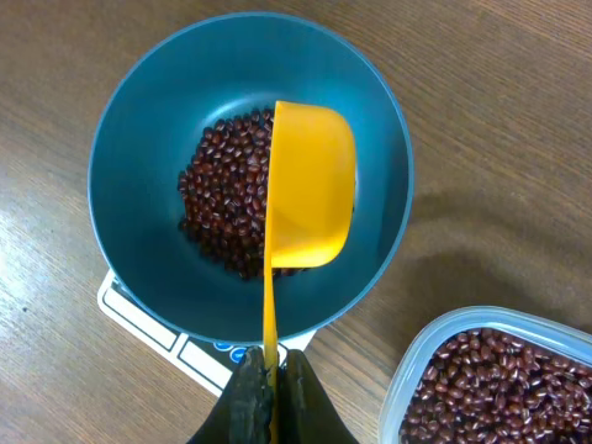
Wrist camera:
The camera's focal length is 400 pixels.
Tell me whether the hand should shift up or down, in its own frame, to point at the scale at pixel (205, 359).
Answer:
Shift down.
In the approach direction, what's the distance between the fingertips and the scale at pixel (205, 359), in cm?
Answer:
Roughly 14.8 cm.
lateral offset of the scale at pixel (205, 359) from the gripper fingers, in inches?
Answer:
About 2.2 in to the left.
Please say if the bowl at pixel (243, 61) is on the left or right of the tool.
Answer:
Left.
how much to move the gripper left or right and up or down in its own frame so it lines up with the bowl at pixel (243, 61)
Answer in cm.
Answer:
Move 2.3 cm to the left and 5.9 cm up.
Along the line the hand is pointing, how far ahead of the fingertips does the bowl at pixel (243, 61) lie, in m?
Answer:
0.183 m forward.
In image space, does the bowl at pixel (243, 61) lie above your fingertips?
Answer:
Yes.
